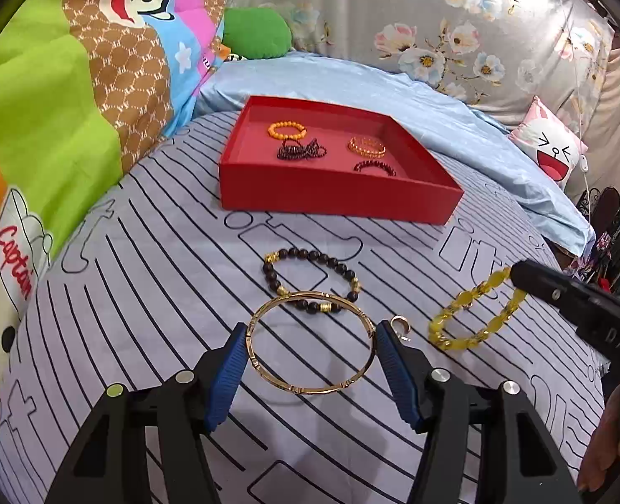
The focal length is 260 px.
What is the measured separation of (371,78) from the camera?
78.1cm

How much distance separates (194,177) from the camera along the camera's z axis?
24.5 centimetres

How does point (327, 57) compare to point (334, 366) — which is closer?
point (334, 366)

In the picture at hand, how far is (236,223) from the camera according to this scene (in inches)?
8.26

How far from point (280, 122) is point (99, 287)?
345 mm

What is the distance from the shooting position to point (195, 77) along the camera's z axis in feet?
1.203

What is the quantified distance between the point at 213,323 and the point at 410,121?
1.635 ft

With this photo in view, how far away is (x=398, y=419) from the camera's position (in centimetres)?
12.5

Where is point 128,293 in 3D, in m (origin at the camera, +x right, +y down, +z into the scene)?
(-0.129, 0.029, 0.147)

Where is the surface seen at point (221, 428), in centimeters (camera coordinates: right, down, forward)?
(-4.8, 9.4, 10.8)

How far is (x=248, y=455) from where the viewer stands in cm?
10.1

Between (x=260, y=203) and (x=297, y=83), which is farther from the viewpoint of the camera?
(x=297, y=83)

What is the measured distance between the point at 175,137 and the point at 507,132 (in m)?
1.341

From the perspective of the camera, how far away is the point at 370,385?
0.139 m

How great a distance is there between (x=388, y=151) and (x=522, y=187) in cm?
39.1

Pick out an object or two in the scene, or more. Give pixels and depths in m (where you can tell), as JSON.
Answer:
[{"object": "gold chain bracelet", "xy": [367, 146]}, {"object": "dark tangled strand", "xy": [301, 149]}, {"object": "red tray", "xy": [335, 196], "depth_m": 0.219}, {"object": "gold bangle", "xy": [311, 342]}, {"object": "pale blue quilt", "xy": [436, 108]}, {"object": "cartoon blanket", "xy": [60, 124]}]

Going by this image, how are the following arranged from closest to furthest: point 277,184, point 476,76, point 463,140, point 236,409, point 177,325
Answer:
point 236,409 < point 177,325 < point 277,184 < point 463,140 < point 476,76

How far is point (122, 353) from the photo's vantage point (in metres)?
0.120
